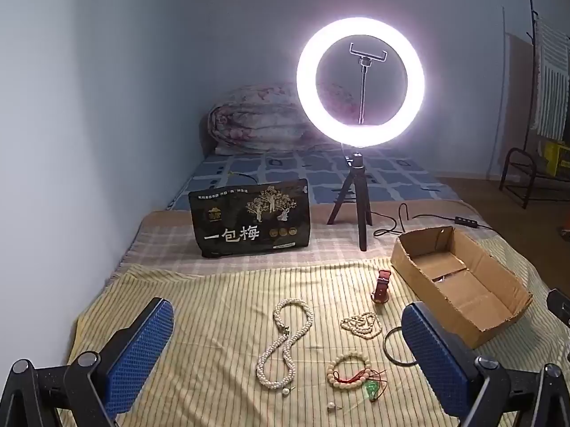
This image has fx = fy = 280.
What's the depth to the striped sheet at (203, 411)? I'd say 27.2 cm.
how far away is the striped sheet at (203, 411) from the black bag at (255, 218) About 36.7 cm, straight-line.
